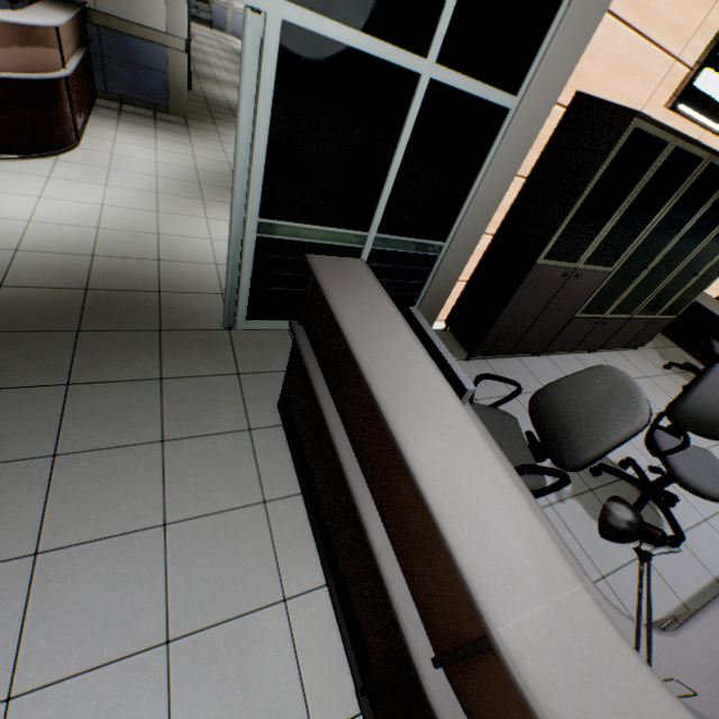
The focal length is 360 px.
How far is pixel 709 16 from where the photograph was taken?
99.7 inches

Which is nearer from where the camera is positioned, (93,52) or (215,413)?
(215,413)

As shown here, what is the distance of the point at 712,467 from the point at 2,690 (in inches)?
159

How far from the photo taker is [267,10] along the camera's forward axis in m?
1.72

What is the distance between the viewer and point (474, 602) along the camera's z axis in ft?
2.72

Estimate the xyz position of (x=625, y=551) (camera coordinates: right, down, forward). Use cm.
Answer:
(189, 136, 255)

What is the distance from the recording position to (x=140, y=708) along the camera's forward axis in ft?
4.45

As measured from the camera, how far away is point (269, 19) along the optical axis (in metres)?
1.74

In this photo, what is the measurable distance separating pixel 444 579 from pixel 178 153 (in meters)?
6.39

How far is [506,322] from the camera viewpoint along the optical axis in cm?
338

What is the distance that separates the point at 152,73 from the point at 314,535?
7.82 metres

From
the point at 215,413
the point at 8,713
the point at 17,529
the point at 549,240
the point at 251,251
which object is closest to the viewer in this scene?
the point at 8,713

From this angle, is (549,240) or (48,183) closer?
(549,240)

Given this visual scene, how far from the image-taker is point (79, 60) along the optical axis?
4531 millimetres

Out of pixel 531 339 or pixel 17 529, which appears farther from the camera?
pixel 531 339

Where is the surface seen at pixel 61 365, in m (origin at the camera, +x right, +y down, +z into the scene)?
(-1.89, 0.04, 2.28)

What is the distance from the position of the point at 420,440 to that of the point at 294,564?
1.22 metres

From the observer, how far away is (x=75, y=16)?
15.9 feet

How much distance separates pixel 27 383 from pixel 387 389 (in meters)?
2.25

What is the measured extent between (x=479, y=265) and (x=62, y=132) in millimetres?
4997

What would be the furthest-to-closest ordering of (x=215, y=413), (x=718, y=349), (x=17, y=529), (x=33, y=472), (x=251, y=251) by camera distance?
(x=718, y=349), (x=251, y=251), (x=215, y=413), (x=33, y=472), (x=17, y=529)

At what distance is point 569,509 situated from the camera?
2.68 m

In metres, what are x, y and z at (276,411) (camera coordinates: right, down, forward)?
(-0.58, 0.37, 2.52)
